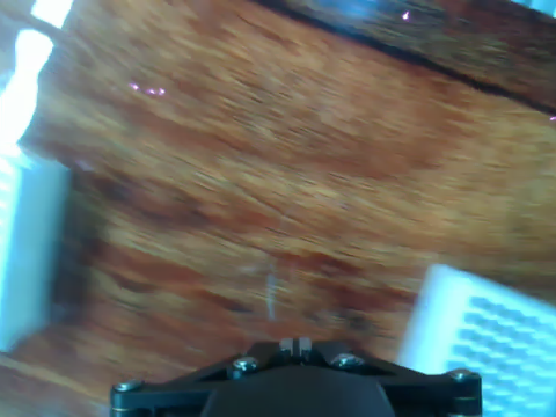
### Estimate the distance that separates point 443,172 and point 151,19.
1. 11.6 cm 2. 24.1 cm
2.

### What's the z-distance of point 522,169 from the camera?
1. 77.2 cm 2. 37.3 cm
2.

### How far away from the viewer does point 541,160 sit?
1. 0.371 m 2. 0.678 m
1.

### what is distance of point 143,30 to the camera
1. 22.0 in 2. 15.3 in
2.

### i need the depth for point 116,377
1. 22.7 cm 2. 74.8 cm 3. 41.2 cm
3.

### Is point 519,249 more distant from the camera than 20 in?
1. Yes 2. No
2.

